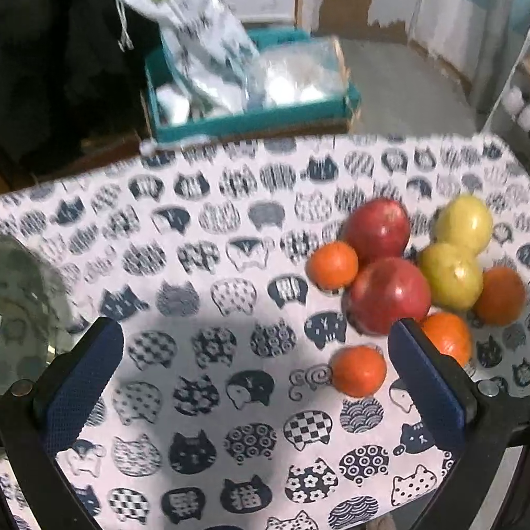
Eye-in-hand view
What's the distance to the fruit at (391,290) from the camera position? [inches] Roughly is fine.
9 inches
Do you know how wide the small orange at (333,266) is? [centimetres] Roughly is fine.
5 centimetres
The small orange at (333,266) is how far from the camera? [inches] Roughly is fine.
11 inches
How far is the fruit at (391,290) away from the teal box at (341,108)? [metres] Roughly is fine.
0.37 metres
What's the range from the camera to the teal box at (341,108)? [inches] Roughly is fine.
20 inches
